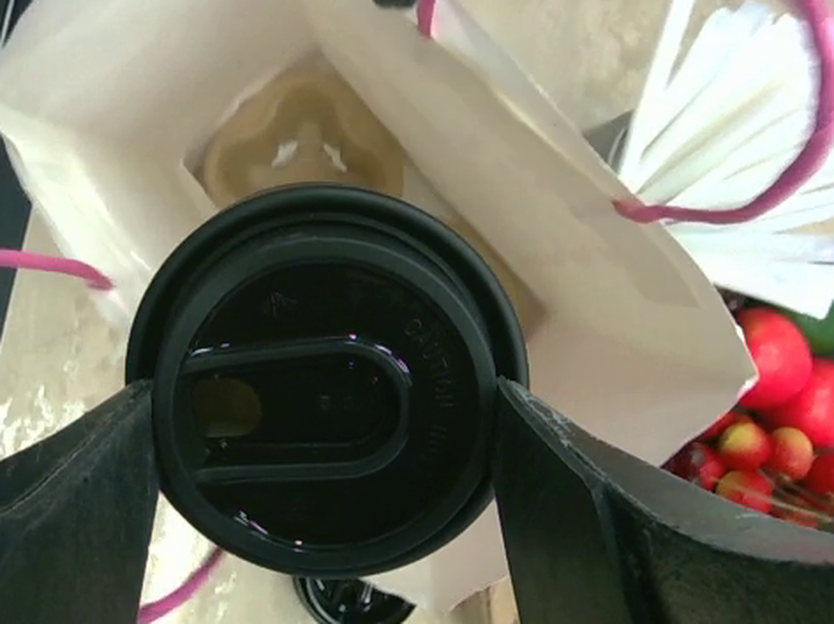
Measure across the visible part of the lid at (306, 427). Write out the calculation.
Actual size: about 7.9 cm
Edges: (264, 564), (379, 196)
Apparent size = sqrt((379 - 264)^2 + (564 - 196)^2) = 386 px
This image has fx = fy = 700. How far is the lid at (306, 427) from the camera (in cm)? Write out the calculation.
Depth = focal length * actual size / apparent size = 700 * 7.9 / 386 = 14.3 cm
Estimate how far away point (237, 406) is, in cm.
14.2
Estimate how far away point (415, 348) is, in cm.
13.8
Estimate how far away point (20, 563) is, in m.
0.07
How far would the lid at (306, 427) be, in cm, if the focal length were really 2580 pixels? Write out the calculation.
Depth = focal length * actual size / apparent size = 2580 * 7.9 / 386 = 52.8 cm
